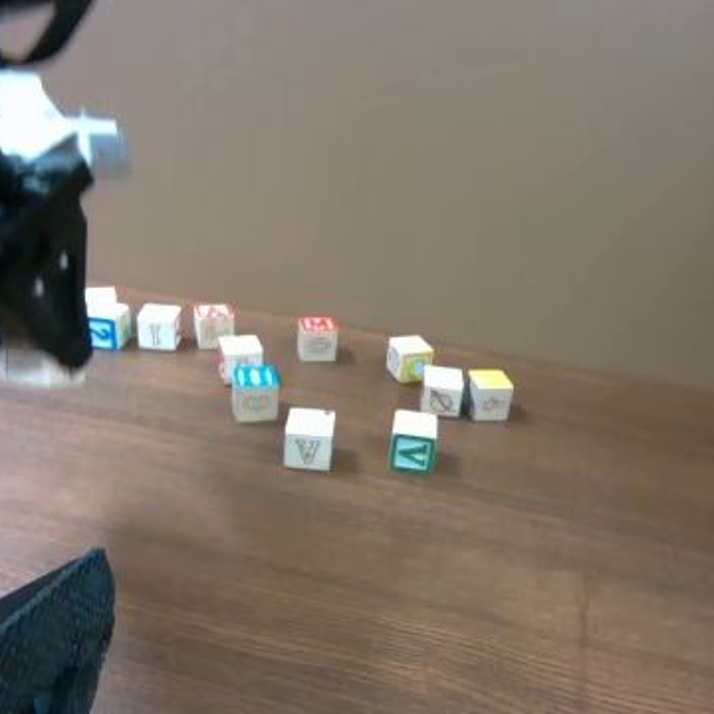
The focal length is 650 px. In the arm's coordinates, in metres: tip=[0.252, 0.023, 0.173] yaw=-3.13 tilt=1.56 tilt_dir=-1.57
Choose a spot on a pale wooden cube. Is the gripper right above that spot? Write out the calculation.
Pale wooden cube: at (256, 379)
Where the gripper would land: below the picture
Offset right in the picture: about -0.101 m
Offset up in the picture: about 0.344 m
Picture right, in the arm's axes = (cos(yaw), sin(yaw)) = (cos(-3.13), sin(-3.13)) = (-1.000, -0.012)
Picture up, in the arm's axes = (-sin(yaw), cos(yaw)) = (0.012, -1.000)
Move = offset right * picture right + offset up * picture up = -0.101 * (-1.000, -0.012) + 0.344 * (0.012, -1.000) = (0.105, -0.343) m
Goal = tip + move = (0.252, 0.023) + (0.105, -0.343) = (0.357, -0.320) m
Length of the move = sqrt(0.105^2 + (-0.343)^2) = 0.359 m
Lined up (within 0.02 m)? 0.359 >= 0.02, so no
